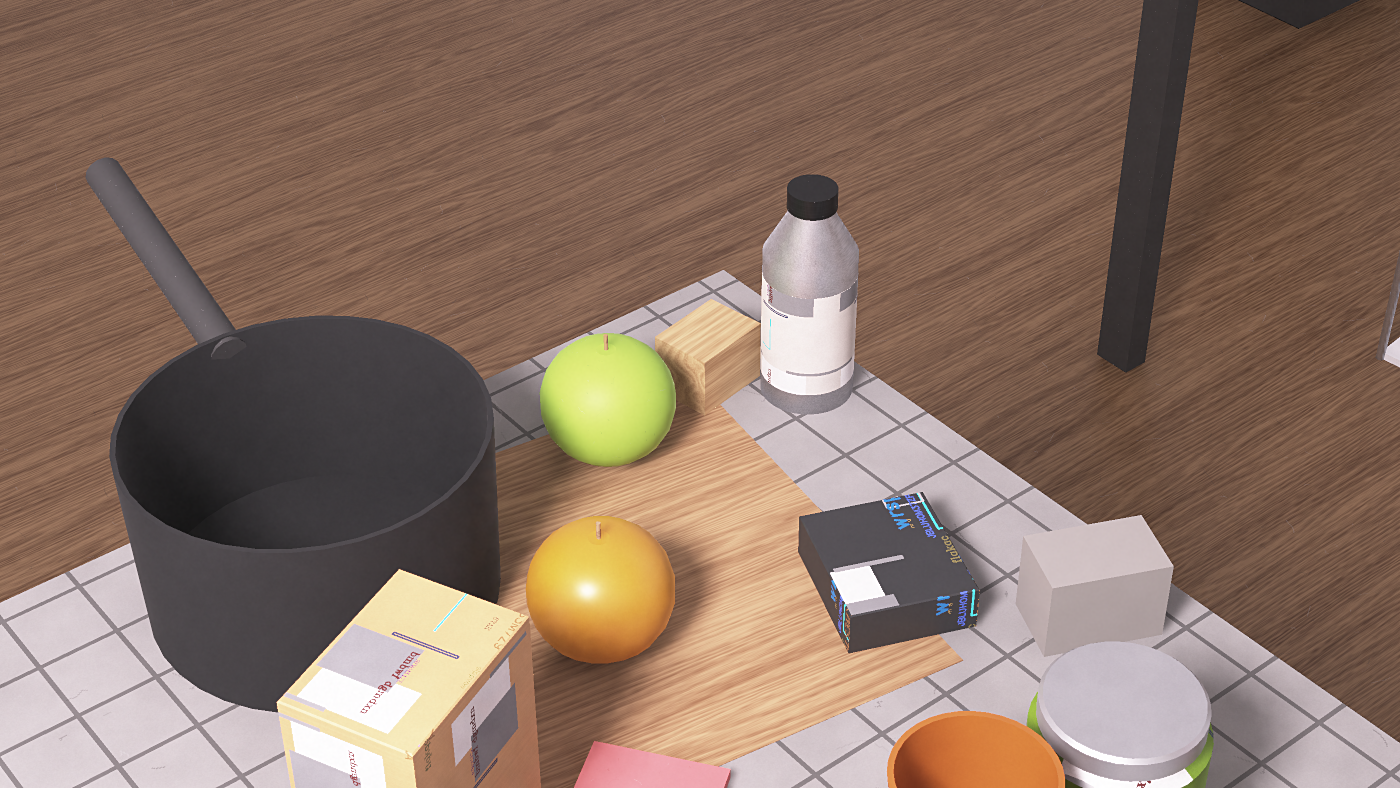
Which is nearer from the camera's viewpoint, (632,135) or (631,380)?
(631,380)

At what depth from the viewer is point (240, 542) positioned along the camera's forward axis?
126.8 centimetres

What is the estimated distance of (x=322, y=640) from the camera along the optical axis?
113.5cm

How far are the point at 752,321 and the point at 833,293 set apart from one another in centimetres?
7.6

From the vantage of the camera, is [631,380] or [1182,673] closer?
[1182,673]

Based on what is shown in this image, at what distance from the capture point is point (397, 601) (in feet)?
3.315

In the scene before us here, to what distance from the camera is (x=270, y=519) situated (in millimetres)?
1284

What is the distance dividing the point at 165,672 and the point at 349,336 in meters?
0.212

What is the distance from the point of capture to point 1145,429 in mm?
2580

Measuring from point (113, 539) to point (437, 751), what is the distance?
61.78 inches

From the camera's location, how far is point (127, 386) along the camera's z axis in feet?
8.700

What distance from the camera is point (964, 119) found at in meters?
3.132

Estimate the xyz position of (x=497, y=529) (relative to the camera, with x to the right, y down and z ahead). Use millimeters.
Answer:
(-111, 74, 1219)

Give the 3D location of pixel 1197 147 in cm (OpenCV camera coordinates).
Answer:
(68.5, -33.9, 307.1)

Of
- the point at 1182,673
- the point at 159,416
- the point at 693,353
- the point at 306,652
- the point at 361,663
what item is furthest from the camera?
the point at 693,353

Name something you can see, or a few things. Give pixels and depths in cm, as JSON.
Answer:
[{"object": "pot", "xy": [291, 475], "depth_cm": 130.9}, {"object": "bottle", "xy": [809, 302], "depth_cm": 131.5}]

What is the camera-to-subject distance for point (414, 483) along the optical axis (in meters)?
1.308

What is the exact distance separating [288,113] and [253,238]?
317 mm
